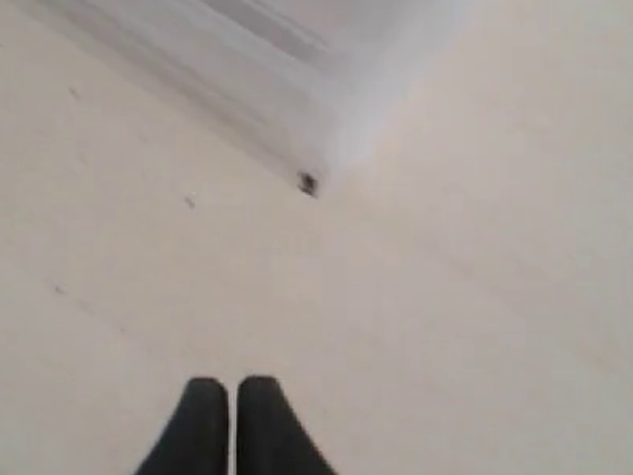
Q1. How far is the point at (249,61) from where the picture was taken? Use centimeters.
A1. 31.9 cm

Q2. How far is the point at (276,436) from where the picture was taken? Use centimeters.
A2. 9.6 cm

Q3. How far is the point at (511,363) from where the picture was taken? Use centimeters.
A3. 32.4 cm

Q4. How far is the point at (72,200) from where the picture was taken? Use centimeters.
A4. 30.9 cm

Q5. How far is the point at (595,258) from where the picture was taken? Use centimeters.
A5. 34.6 cm

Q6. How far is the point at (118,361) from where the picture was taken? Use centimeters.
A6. 29.3 cm

